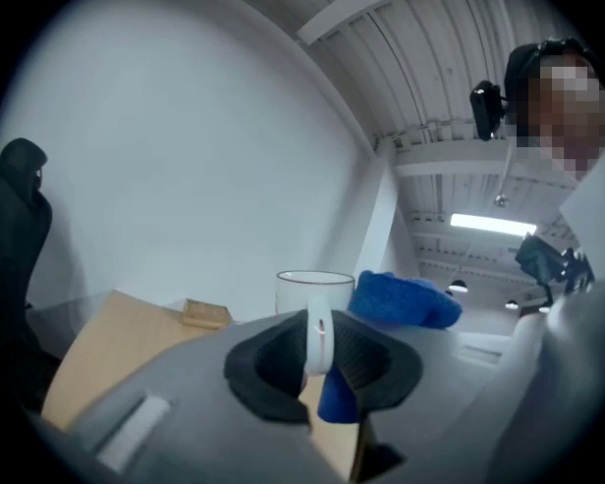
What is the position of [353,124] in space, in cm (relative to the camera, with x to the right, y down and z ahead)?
(45.0, -107.7, 108.5)

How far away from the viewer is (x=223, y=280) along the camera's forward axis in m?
0.718

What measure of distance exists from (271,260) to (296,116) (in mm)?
967

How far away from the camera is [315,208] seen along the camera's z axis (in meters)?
1.040

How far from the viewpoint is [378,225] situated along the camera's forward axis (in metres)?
1.239

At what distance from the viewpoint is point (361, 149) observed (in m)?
1.311

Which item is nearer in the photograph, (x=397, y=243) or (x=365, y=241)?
(x=365, y=241)

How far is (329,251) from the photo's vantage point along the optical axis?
1201 millimetres

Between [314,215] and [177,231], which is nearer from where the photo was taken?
[177,231]

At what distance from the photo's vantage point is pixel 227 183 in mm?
661

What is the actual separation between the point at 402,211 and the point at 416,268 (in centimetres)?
300.1

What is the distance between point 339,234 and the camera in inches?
49.18

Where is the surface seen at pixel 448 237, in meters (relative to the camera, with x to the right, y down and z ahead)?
(2.756, -0.081, 2.086)

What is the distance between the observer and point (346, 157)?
1.175 metres

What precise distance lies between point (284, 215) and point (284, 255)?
0.253 m

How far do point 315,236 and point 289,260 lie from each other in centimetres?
27.5

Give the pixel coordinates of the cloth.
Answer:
(399, 297)
